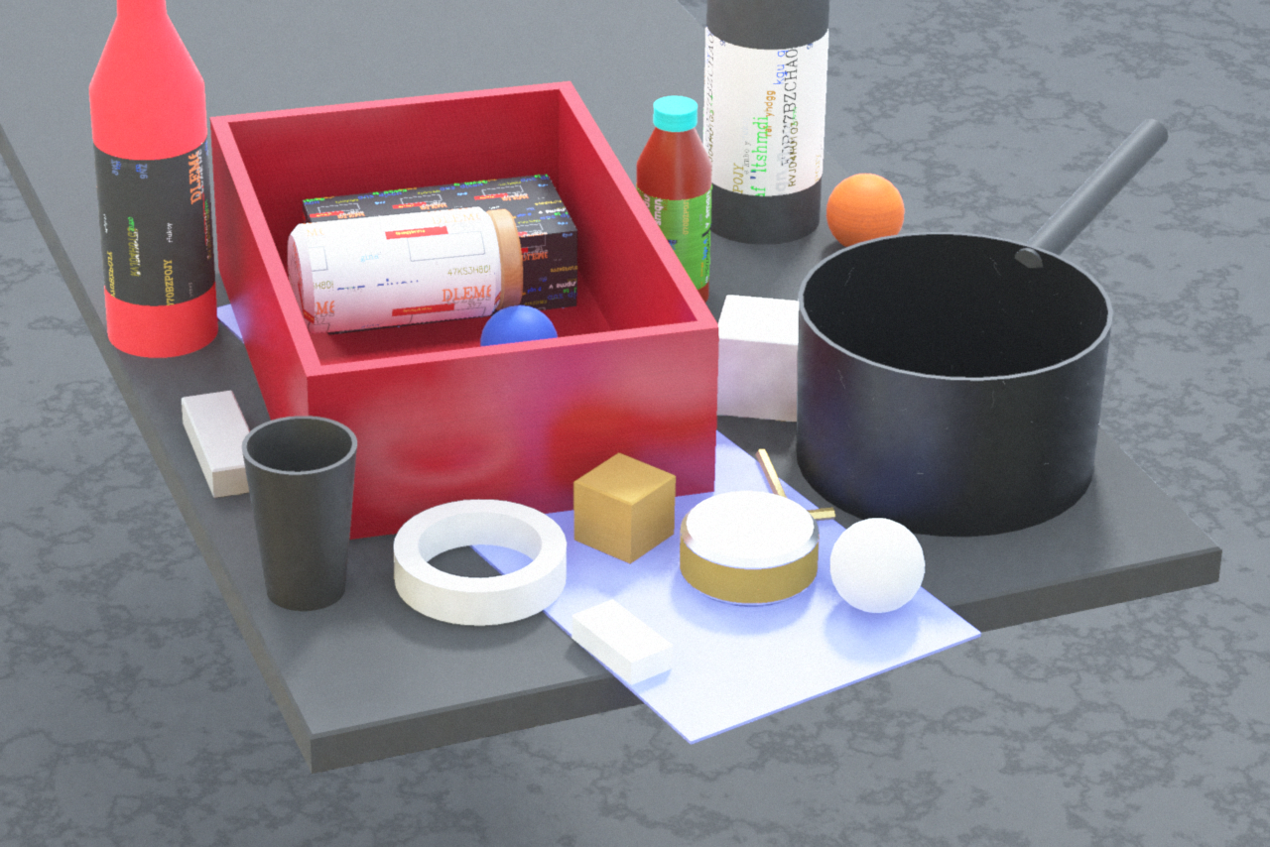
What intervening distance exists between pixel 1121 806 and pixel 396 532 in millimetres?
1107

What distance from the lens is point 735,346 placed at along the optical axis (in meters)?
2.188

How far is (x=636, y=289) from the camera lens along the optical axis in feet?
7.285

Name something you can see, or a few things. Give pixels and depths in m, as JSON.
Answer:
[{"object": "bottle", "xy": [679, 185], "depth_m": 2.291}, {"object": "cup", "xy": [302, 507], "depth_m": 1.960}]

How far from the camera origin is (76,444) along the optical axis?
3504 mm

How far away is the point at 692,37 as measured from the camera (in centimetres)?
275.8

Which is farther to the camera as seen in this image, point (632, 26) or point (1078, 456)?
point (632, 26)

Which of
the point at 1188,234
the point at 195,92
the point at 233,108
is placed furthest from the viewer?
the point at 1188,234

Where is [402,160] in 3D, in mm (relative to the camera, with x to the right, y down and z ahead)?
(-166, -188, 2367)

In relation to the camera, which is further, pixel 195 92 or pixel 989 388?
pixel 195 92

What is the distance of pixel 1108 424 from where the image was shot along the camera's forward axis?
11.702 feet

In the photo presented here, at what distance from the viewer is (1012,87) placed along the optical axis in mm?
4318

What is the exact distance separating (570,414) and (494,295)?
0.174 meters

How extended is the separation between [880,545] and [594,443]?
21.2 cm

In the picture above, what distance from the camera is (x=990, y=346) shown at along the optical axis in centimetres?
223.0

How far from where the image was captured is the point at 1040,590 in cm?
204.4

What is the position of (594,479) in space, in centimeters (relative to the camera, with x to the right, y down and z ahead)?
(-2.5, 3.5, 205.3)

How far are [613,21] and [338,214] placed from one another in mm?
539
